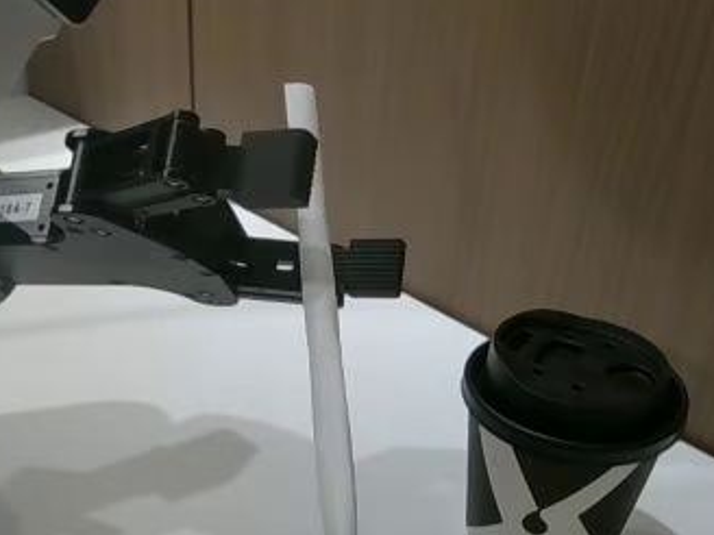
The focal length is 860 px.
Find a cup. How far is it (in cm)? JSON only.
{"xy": [577, 405], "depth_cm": 32.2}
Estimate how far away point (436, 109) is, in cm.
55.0
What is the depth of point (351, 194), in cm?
64.3
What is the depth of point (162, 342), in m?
0.561
